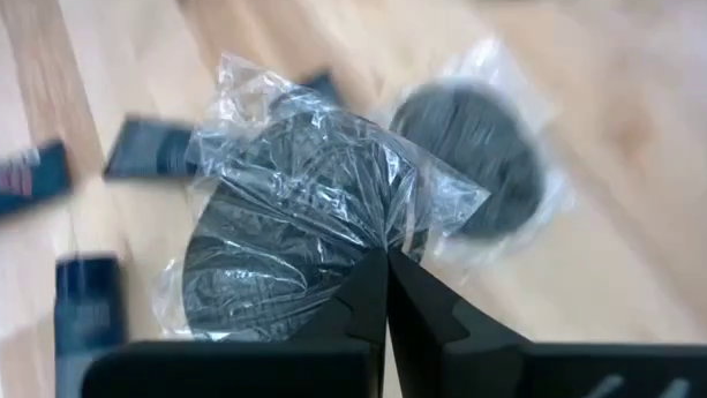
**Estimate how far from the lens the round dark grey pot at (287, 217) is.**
127 mm, roughly.

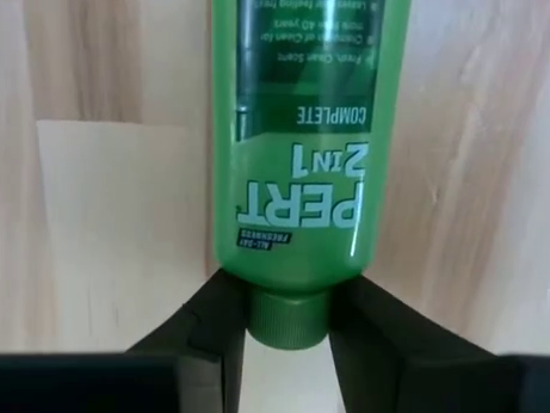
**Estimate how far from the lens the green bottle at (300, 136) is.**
69 mm, roughly.

